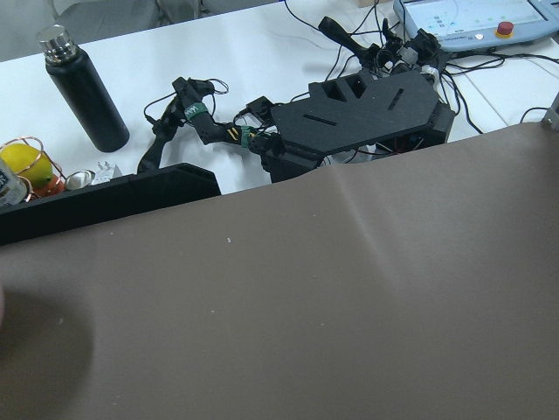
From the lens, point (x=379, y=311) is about 0.44m away.
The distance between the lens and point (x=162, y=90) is 0.91m.
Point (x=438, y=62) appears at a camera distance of 0.82m.
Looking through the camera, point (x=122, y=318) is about 0.47m away.
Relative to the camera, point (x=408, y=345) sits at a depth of 0.42m.
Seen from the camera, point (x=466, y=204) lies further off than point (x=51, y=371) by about 0.07m.
